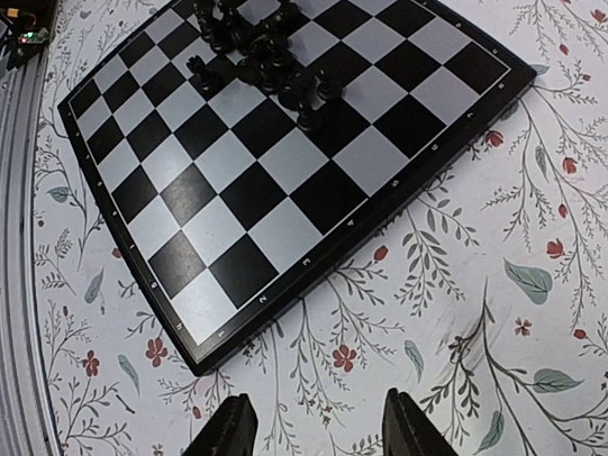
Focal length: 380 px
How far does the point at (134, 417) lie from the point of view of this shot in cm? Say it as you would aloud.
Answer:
twenty-two centimetres
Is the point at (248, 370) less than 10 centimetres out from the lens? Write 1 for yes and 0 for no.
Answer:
0
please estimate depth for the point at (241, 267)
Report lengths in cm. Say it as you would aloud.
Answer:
twenty-one centimetres
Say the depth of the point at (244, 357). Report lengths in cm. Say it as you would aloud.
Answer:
twenty-two centimetres
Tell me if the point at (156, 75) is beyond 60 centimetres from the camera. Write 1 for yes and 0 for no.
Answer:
0
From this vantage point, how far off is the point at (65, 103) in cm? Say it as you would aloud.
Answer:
thirty centimetres
